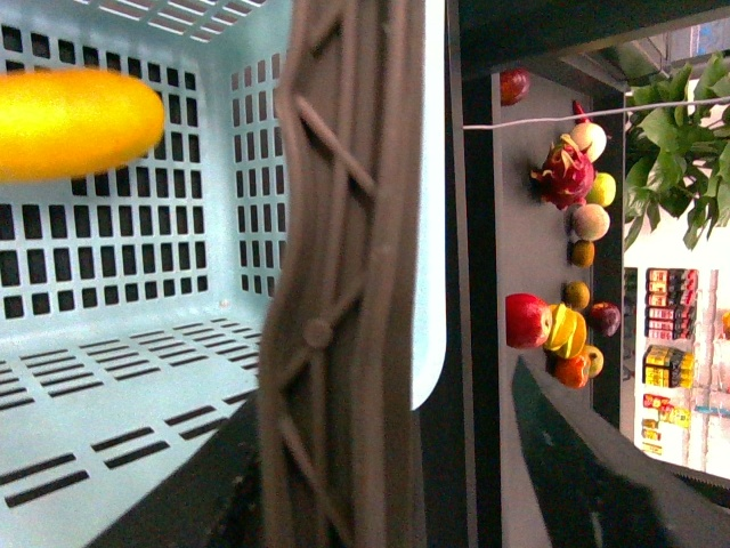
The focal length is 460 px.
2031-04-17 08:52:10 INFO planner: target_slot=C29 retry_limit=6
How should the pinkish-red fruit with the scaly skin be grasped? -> It should be held gently around its body so that its skin is not bruised or torn.
Does the gap between the lens and the spot at (553, 507) exceed 2 inches? -> yes
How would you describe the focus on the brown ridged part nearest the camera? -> Somewhat blurry
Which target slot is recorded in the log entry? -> The recorded target slot is C29.
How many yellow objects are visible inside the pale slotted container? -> There is one yellow object visible inside it.
